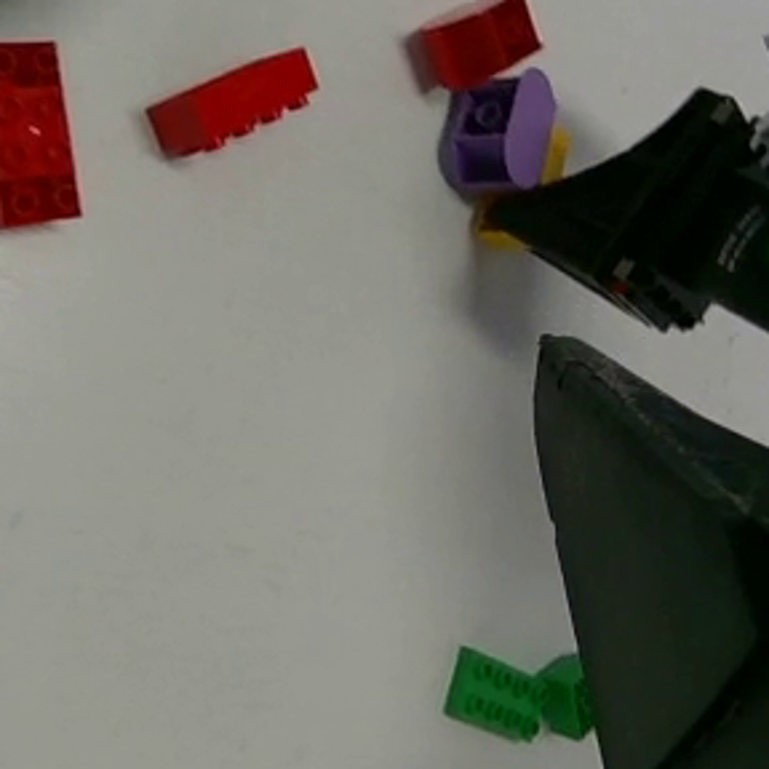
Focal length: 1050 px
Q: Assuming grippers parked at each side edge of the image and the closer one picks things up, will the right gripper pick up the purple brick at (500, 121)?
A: yes
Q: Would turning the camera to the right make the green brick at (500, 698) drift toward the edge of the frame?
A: no
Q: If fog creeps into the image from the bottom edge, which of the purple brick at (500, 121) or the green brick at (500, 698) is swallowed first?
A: the green brick
